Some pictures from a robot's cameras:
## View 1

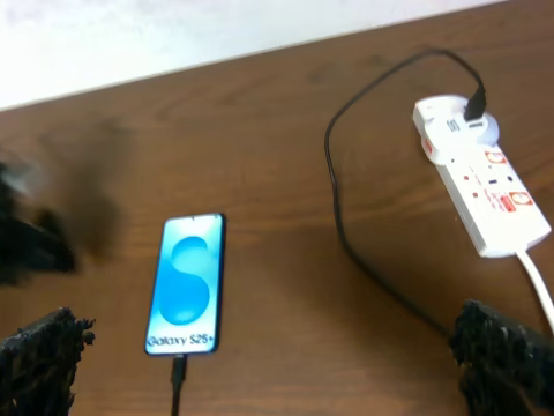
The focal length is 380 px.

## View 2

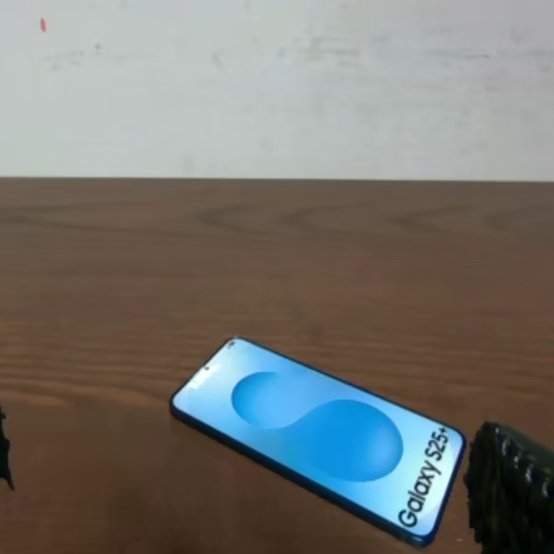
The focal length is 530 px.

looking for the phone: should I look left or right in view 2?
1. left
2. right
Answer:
2
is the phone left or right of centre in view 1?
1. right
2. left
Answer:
2
